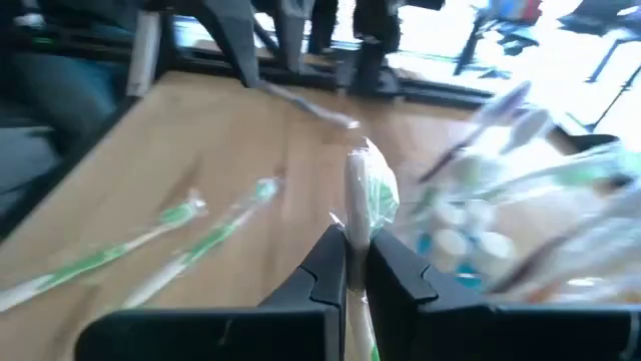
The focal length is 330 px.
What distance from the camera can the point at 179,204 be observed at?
0.33 m

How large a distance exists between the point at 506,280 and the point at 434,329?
173mm

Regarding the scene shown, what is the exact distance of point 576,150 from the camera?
0.56 m

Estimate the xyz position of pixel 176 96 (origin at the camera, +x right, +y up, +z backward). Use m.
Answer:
(-0.231, 0.128, -0.496)

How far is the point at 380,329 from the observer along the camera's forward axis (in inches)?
3.17

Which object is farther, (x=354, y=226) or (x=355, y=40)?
(x=355, y=40)

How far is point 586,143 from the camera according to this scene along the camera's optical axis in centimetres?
55.3

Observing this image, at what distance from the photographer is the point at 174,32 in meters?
0.53

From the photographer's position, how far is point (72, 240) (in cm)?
27.7

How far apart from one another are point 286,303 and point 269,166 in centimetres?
34.7

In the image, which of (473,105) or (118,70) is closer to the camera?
(118,70)

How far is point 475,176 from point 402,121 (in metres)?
0.37

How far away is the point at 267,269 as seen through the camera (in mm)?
286

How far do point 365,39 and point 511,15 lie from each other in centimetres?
186.2

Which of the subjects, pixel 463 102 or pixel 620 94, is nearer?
pixel 463 102

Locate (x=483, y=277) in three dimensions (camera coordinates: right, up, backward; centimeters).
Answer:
(10.1, -6.3, -20.8)

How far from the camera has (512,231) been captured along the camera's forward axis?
0.37 meters
